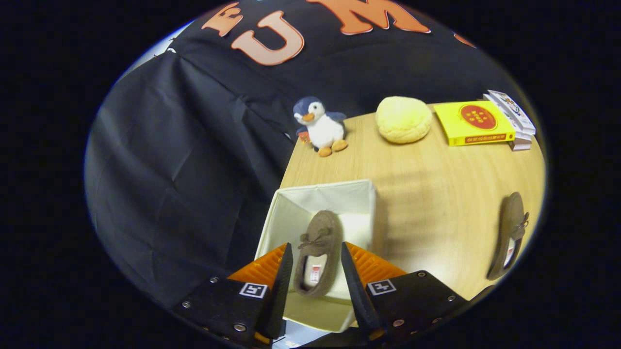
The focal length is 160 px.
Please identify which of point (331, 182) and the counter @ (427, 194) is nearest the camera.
the counter @ (427, 194)
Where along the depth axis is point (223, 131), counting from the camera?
approximately 731 millimetres
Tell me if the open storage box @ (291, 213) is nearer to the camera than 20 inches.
yes
